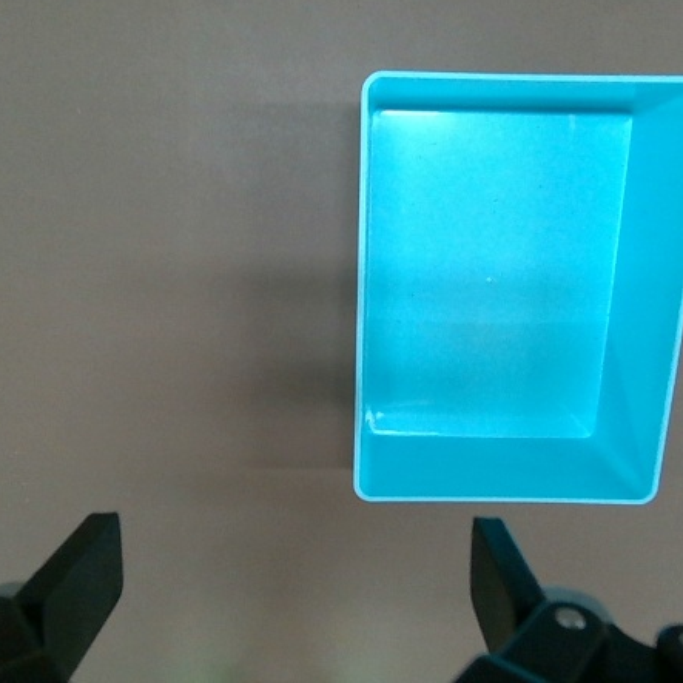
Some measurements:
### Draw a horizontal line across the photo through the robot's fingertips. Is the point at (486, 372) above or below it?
above

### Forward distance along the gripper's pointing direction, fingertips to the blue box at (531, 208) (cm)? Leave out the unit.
36.4

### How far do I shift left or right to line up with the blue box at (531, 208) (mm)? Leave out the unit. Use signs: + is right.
+178

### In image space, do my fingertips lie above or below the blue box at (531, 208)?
below

